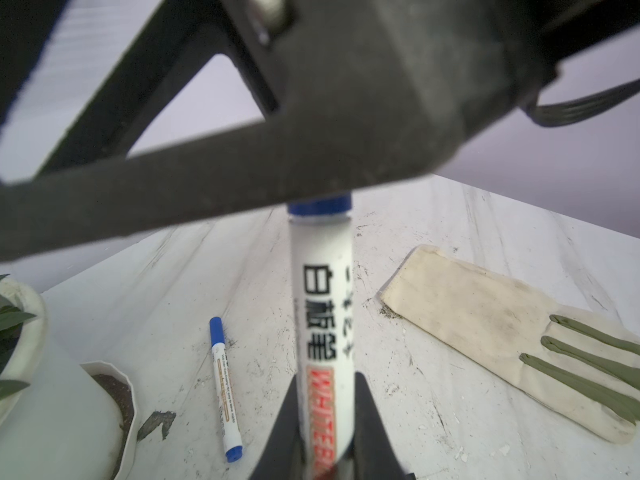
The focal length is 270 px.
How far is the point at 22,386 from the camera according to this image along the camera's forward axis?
0.138 meters

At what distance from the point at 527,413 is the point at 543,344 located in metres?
0.073

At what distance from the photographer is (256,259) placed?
0.405 metres

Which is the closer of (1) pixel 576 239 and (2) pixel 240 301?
(2) pixel 240 301

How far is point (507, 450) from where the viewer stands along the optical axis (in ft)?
0.728

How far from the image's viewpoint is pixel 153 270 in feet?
1.313

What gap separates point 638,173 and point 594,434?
1.341 ft

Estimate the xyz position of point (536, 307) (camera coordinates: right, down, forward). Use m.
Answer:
(0.251, 0.073, 0.304)

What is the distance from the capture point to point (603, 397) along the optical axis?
234mm

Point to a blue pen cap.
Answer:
[319,208]

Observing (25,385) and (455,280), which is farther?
(455,280)

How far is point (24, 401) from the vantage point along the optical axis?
0.156 meters

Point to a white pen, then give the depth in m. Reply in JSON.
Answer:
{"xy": [322, 291], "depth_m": 0.051}

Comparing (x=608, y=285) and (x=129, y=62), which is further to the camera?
(x=608, y=285)

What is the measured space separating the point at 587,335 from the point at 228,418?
0.370m

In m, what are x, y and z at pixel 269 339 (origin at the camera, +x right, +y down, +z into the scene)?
(-0.057, 0.105, 0.311)

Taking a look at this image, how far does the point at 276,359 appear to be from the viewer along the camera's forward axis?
0.294 meters

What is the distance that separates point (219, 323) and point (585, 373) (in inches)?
14.89

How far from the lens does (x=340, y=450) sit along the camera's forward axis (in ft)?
0.202
